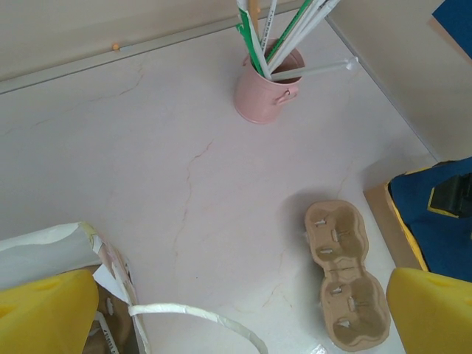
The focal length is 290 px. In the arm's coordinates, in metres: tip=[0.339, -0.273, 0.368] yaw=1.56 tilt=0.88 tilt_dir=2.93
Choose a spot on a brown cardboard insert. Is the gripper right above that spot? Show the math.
Brown cardboard insert: at (356, 313)
Spot straight below the gripper: (182, 298)
Error right in the image ≈ 0.268 m
Error up in the image ≈ -0.023 m
Image right, in the arm's axes = (cos(yaw), sin(yaw)) = (cos(1.56), sin(1.56)) = (0.011, 1.000)
Image up, in the arm's axes = (-sin(yaw), cos(yaw)) = (-1.000, 0.011)
Move = error right · image right + error up · image up = 0.268 · (0.011, 1.000) + (-0.023) · (-1.000, 0.011) = (0.026, 0.268) m
Goal = tip + move = (0.339, -0.273) + (0.026, 0.268) = (0.365, -0.005) m
Distance to move = √(0.026² + 0.268²) = 0.269 m
Lined up (within 0.02 m)? 0.269 ≥ 0.02, so no
